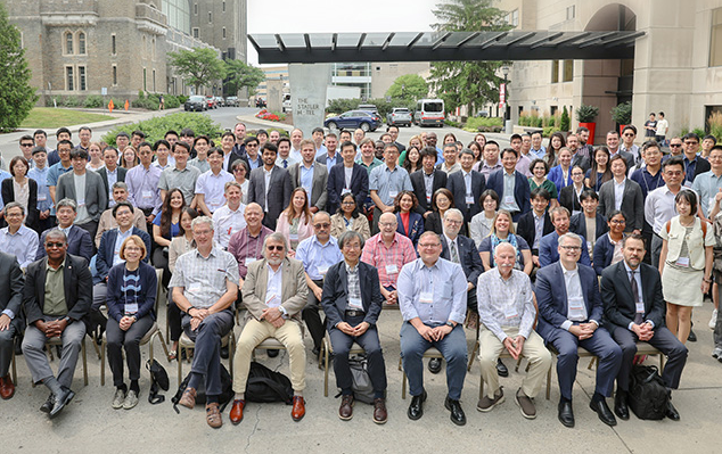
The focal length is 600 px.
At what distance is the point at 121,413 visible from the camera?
17.5ft

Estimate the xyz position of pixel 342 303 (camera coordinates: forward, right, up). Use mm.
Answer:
(5897, -185, -746)

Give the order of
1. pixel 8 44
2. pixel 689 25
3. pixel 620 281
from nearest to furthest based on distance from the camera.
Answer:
1. pixel 620 281
2. pixel 689 25
3. pixel 8 44

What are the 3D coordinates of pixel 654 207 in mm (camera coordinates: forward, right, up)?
(7354, 3563, 237)

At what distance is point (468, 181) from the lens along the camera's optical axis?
848cm

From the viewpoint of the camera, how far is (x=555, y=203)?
8.18 m

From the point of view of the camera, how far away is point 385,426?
17.0 feet

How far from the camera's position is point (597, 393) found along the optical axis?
545 cm

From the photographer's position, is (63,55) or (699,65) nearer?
(699,65)

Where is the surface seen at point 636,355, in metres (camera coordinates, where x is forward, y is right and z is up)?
(5.71, 2.58, -1.21)

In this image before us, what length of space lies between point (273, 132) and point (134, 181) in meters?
2.96

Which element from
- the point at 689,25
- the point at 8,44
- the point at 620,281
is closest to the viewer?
the point at 620,281

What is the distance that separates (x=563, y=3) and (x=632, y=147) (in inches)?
1079

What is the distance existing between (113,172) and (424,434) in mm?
6296

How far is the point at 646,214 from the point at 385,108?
63805 mm

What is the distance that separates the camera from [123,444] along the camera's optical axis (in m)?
4.81

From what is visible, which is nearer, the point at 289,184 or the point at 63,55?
the point at 289,184

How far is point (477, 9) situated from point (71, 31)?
4752 centimetres

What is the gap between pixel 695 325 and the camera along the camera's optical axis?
756 centimetres

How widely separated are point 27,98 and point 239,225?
125 ft

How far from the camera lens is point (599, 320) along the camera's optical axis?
5.66m

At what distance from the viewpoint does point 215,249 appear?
608 centimetres

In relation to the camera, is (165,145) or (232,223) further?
(165,145)
